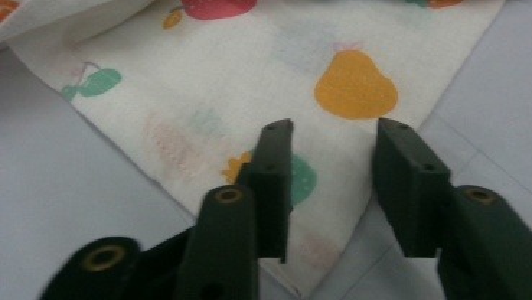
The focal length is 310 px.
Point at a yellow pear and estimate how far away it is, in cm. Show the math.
Location: (355, 87)
Opposite edges: (332, 113), (377, 68)
Span in the image = sqrt((377 - 332)^2 + (113 - 68)^2) = 64 px
Real span: about 2.7 cm
Depth = focal length * real span / span in the image = 310 * 2.7 / 64 = 13.1 cm
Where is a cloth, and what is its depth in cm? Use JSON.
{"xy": [238, 77], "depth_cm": 13.0}
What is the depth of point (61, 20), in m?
0.128
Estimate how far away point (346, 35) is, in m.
0.134
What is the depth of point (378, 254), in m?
0.104
